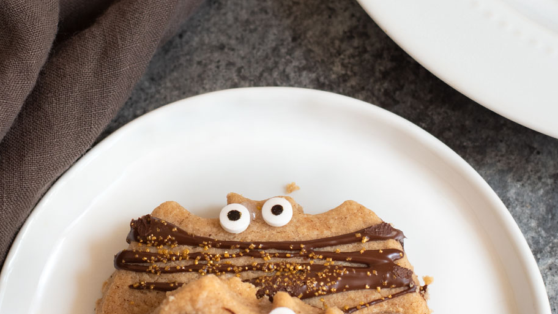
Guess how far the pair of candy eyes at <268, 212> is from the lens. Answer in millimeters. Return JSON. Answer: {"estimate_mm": 393}
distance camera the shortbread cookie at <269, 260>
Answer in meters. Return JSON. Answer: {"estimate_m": 0.389}
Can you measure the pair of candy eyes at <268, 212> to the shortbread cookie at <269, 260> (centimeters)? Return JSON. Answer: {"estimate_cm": 1.4}
